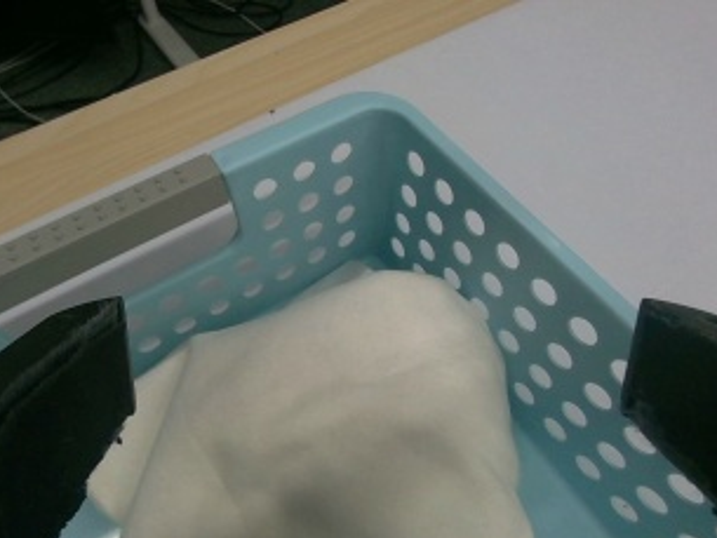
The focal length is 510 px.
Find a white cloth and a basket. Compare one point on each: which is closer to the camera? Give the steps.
White cloth: at (332, 456), depth ≈ 14.9 cm
Basket: at (353, 186), depth ≈ 19.3 cm
Compare the depths: 14.9 < 19.3
Closer: white cloth
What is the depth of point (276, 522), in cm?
15.0
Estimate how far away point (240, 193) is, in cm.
16.6
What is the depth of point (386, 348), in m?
0.160
